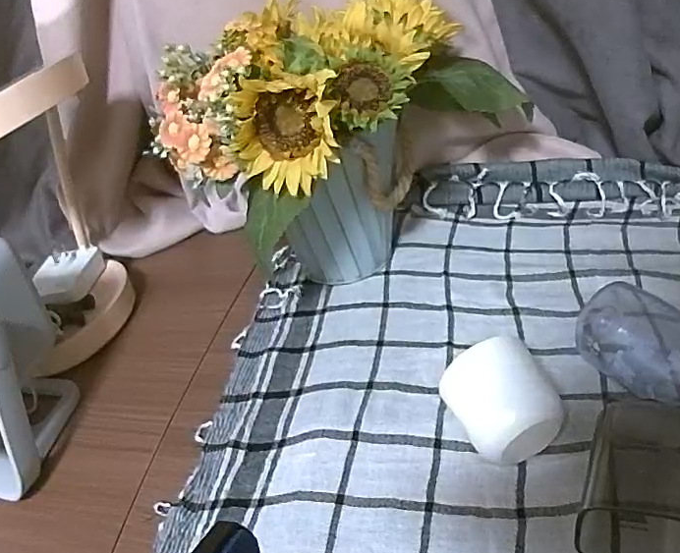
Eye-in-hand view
**Depth of the white cup at (501, 397) from the viewer?**
36.2 cm

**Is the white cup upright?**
No, the white cup is lying on its side.

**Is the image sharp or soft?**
The image is slightly soft and grainy, but the objects are still easy to make out.

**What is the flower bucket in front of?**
The flower bucket is in front of a pale pink draped cloth.

**Give the depth of point (386, 431) relative to the camera.**
43.1 cm

